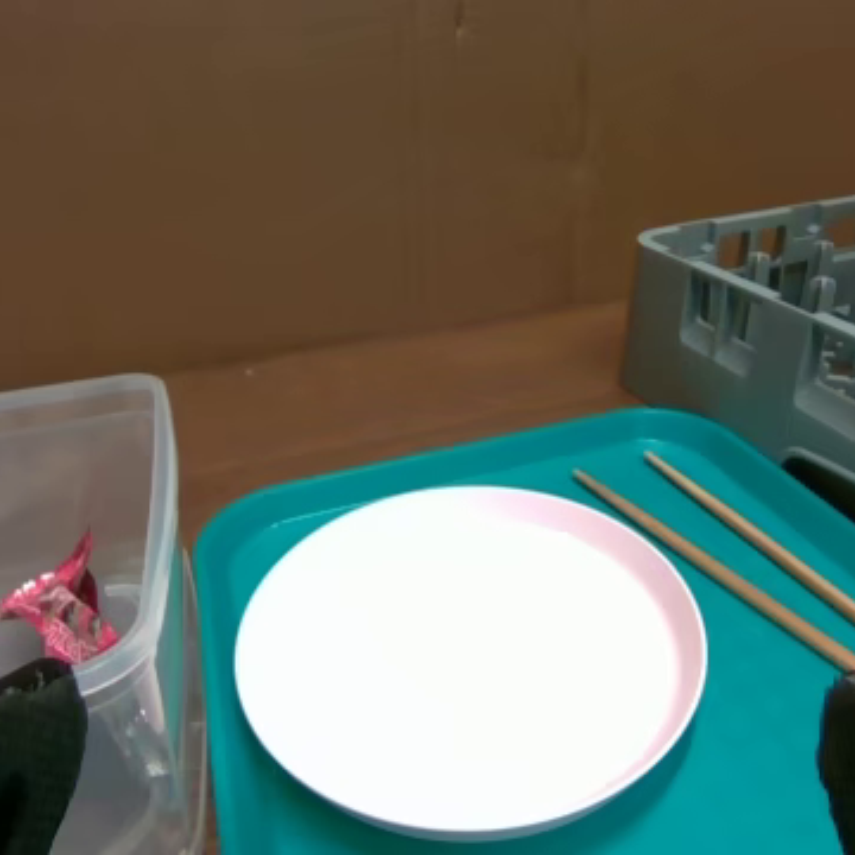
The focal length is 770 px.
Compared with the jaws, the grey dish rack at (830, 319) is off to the right.
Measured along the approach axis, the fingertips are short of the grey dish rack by 0.29 m.
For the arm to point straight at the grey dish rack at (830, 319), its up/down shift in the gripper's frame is 0.04 m down.
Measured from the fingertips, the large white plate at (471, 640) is 0.24 m away.
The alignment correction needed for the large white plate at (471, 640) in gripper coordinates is 0.01 m to the right and 0.15 m down.
